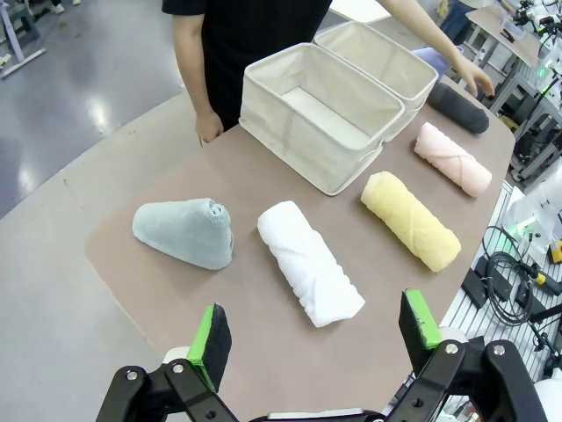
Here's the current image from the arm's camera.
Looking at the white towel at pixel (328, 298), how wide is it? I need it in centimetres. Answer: About 7.9 cm, judging by the image.
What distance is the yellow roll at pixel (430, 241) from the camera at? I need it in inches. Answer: The camera is 21.4 in from the yellow roll at pixel (430, 241).
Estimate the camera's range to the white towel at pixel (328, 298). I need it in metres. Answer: Approximately 0.460 m.
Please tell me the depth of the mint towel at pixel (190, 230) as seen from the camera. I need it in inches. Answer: It's roughly 16.2 in from the lens.
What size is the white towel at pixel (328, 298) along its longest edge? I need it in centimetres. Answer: It's about 20.8 cm long.
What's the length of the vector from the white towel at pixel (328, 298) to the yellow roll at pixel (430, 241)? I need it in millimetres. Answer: About 235 mm, straight-line.
